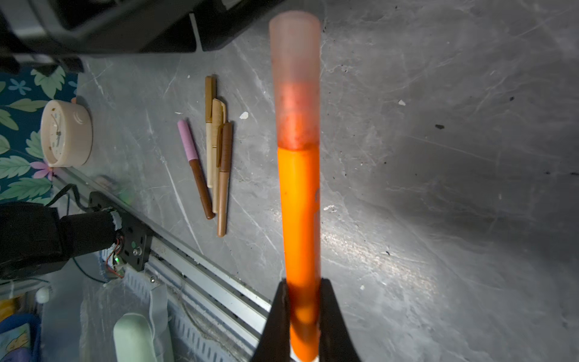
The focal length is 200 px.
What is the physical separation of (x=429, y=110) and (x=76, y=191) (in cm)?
62.2

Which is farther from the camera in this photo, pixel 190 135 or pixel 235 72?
pixel 190 135

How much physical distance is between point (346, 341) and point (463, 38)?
0.690 feet

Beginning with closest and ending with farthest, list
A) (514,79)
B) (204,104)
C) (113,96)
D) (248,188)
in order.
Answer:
(514,79), (248,188), (204,104), (113,96)

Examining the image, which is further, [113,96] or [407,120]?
[113,96]

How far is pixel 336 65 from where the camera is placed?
0.202 m

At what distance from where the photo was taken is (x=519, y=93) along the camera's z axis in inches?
5.77

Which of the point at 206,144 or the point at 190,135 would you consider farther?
the point at 190,135

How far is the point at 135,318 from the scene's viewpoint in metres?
0.283

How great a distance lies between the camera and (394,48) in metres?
0.180

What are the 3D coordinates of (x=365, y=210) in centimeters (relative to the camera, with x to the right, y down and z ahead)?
(6.0, 3.2, 19.3)

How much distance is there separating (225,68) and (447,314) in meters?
0.337

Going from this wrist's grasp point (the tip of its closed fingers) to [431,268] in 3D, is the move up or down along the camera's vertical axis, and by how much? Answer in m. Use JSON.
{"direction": "down", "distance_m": 0.024}

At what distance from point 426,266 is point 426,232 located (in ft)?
0.091

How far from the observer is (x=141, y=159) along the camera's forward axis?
346 mm

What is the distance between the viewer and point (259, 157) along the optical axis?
0.794ft

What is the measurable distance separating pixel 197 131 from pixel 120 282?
31.2 cm

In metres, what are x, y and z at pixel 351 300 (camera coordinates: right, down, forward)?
(0.047, 0.117, 0.200)

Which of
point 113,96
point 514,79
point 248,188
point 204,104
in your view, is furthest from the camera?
point 113,96

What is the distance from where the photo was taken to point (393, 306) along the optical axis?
184mm

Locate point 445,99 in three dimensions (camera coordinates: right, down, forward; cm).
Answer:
(11.5, -5.7, 16.5)

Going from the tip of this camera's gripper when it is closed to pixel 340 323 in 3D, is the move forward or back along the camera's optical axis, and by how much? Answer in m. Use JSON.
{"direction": "back", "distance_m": 0.025}

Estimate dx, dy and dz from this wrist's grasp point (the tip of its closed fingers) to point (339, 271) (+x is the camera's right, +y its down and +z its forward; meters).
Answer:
(0.038, 0.041, 0.110)

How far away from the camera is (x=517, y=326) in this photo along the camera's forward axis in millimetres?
149

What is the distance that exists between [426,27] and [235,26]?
0.159 metres

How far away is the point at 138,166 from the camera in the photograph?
349mm

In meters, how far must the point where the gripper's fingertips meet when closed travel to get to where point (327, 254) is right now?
0.121
